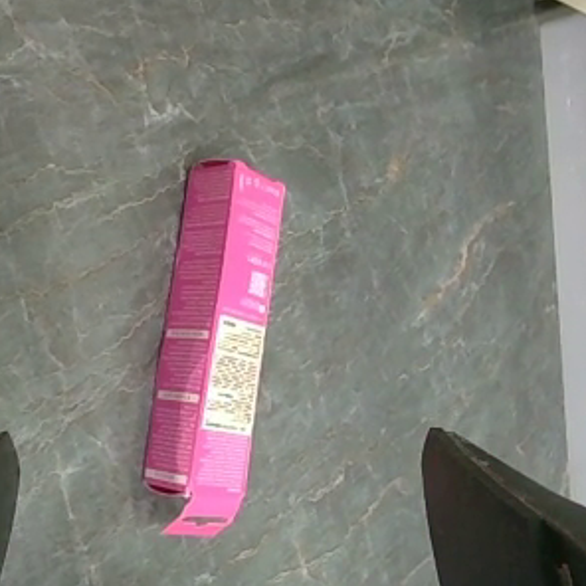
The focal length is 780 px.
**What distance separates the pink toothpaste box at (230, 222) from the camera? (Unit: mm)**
Around 366mm

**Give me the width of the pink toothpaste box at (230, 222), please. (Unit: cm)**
Around 4.9cm

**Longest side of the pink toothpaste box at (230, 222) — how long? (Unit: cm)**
Around 18.0cm

